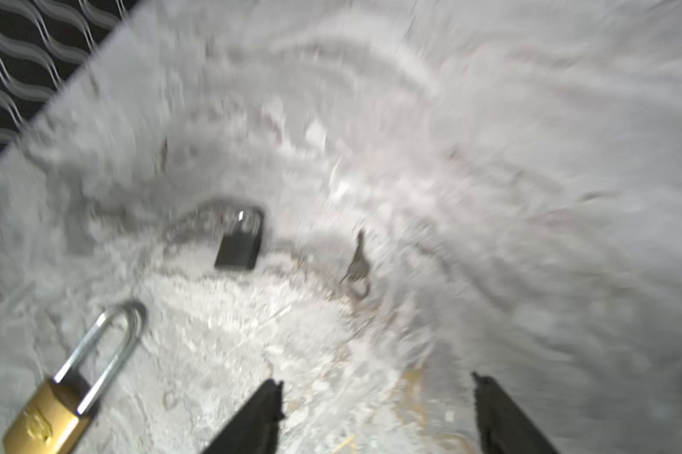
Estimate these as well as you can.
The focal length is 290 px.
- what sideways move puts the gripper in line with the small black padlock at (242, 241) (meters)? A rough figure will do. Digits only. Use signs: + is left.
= 0.11
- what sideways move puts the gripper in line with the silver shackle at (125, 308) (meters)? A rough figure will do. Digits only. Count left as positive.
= 0.22
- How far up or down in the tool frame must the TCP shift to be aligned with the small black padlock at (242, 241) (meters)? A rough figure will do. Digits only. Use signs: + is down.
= 0.03
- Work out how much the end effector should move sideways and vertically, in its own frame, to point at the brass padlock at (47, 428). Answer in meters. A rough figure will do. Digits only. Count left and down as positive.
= 0.24, 0.13
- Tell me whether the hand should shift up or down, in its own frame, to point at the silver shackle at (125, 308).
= down
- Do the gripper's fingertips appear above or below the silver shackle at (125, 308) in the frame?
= below
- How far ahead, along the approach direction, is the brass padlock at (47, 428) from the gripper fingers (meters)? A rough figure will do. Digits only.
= 0.07
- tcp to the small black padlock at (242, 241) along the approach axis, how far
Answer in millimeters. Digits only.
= 153
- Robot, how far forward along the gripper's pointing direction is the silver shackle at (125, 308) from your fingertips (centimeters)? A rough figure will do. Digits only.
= 14
